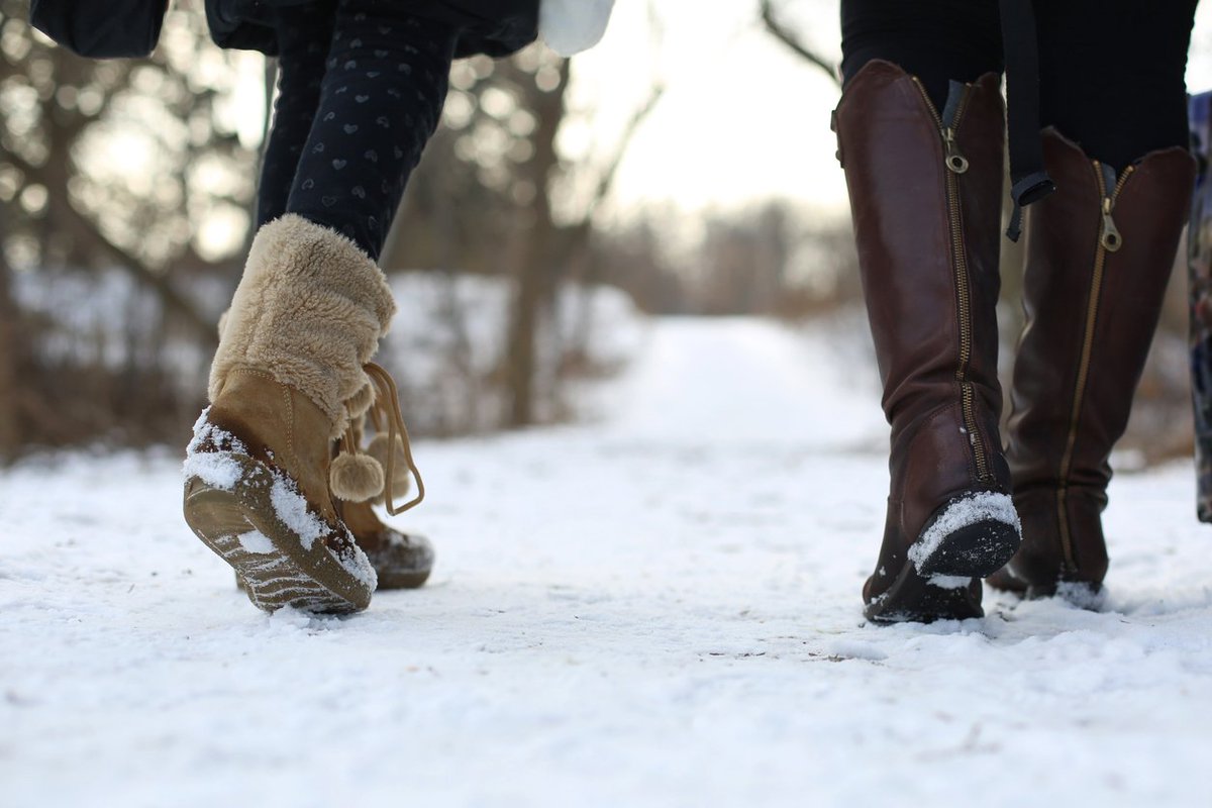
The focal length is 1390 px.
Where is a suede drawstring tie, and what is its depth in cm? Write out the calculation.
Pixel: (368, 467)
Edge pixels: (372, 498), (382, 369)
Size in the image = sqrt((382 - 372)**2 + (498 - 369)**2) = 129 px
Physical size ~ 10.6 cm
Depth = focal length * physical size / size in the image = 1390 * 10.6 / 129 = 114.2 cm
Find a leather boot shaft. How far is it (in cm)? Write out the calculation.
Pixel: (927, 289)
Edge pixels: (903, 71), (976, 608)
Size in the image = sqrt((976 - 903)**2 + (608 - 71)**2) = 542 px
Physical size ~ 41.4 cm
Depth = focal length * physical size / size in the image = 1390 * 41.4 / 542 = 106.2 cm
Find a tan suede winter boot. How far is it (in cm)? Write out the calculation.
Pixel: (290, 418)
Edge pixels: (272, 607), (308, 222)
Size in the image = sqrt((308 - 272)**2 + (607 - 222)**2) = 387 px
Physical size ~ 28.3 cm
Depth = focal length * physical size / size in the image = 1390 * 28.3 / 387 = 101.6 cm
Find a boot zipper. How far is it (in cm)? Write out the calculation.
Pixel: (1086, 345)
Edge pixels: (1068, 567), (1111, 168)
Size in the image = sqrt((1111 - 1068)**2 + (567 - 168)**2) = 401 px
Physical size ~ 33.4 cm
Depth = focal length * physical size / size in the image = 1390 * 33.4 / 401 = 115.8 cm
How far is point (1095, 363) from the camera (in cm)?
118.4
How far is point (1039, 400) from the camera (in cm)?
120.5
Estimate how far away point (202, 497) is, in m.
0.962
